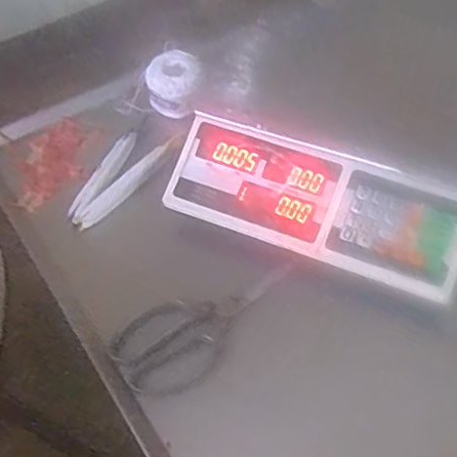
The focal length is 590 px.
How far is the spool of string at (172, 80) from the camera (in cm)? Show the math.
Endpoints: (174, 49), (174, 119)
Physical size: about 8.7 cm
Size in the image = 119 - 49 = 70 px
Depth = focal length * physical size / size in the image = 590 * 8.7 / 70 = 73.3 cm
